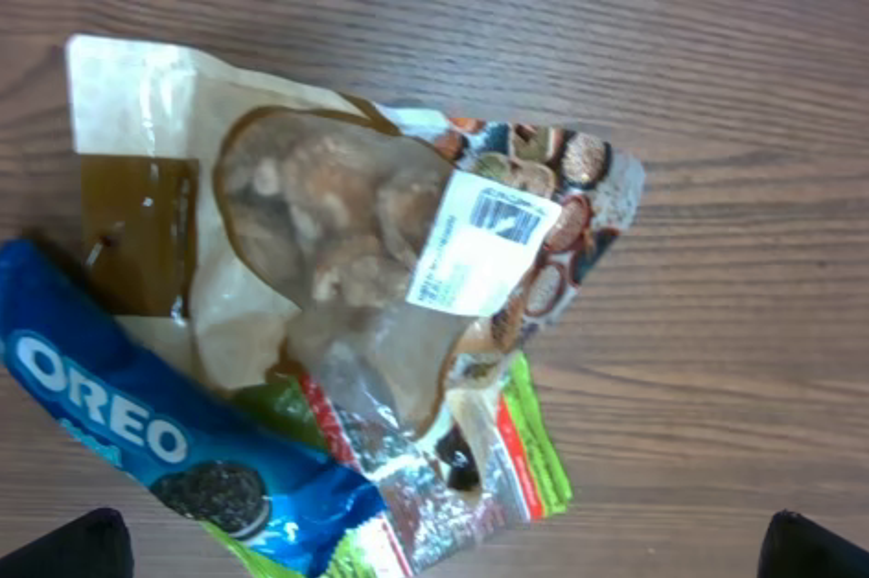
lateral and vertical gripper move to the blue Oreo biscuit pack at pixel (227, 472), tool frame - 80 mm to the left / 75 mm down
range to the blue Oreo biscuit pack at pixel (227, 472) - 228 mm
